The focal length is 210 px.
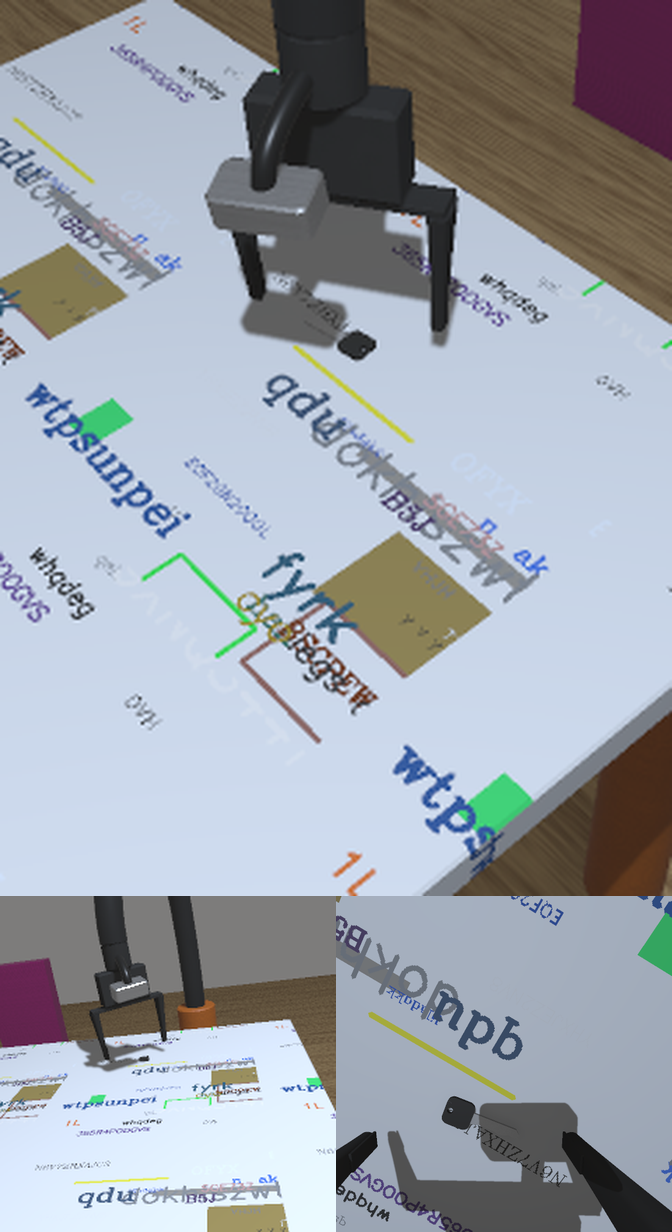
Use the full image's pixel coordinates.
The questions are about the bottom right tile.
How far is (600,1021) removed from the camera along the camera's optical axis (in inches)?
5.28

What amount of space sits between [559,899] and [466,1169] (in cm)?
17.7

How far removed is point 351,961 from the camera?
0.392 feet

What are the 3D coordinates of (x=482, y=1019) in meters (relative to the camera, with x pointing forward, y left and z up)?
(0.129, 0.014, 0.028)

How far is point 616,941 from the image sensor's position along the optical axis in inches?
5.05

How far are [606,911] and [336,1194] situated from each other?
0.26 metres

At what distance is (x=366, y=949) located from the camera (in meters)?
0.12

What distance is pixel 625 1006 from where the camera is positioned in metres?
0.13

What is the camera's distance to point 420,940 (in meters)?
0.12

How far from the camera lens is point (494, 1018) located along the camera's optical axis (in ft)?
0.43

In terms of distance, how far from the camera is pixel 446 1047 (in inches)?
5.14

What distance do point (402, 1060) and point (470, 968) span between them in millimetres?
72

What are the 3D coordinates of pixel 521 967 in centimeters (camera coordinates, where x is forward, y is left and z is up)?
(12.7, -0.9, 5.7)

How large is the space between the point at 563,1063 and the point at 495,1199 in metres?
0.11

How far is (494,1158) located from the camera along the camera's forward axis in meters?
0.14

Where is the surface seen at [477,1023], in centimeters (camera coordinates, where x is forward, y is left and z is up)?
(13.0, 1.7, 2.5)
